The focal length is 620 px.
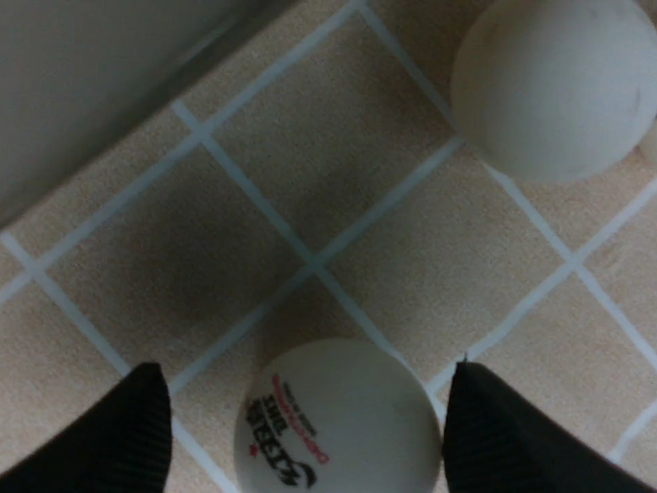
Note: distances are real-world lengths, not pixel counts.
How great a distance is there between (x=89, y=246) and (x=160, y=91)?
0.039m

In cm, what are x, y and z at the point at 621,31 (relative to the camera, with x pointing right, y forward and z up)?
(5.4, 11.8, 4.0)

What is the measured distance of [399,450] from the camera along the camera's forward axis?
0.107 meters

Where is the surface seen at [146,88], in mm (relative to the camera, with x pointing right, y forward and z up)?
(-41, 140, 36)

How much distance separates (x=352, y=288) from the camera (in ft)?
0.476

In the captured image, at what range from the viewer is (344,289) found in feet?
0.475

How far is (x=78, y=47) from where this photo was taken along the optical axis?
0.447 feet

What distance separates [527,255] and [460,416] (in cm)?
5.6

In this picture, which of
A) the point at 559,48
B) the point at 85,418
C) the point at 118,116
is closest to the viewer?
the point at 85,418

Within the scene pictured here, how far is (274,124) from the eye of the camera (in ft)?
0.473

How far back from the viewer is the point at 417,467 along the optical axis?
4.29 inches

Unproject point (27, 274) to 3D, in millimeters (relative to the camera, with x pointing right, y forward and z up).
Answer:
(-67, 134, -6)

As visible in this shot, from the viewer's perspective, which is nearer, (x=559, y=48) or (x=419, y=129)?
(x=559, y=48)

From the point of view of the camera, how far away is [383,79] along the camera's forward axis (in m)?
0.149

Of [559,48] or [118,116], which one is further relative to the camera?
[118,116]

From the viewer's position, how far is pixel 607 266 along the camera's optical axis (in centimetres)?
15.5

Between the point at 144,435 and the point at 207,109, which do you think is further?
the point at 207,109

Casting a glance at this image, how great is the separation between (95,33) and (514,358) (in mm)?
123

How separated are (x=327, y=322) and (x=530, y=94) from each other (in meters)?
0.065

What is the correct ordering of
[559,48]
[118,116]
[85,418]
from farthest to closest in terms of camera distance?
1. [118,116]
2. [559,48]
3. [85,418]

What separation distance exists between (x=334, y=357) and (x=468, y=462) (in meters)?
0.029

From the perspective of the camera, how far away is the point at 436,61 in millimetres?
151
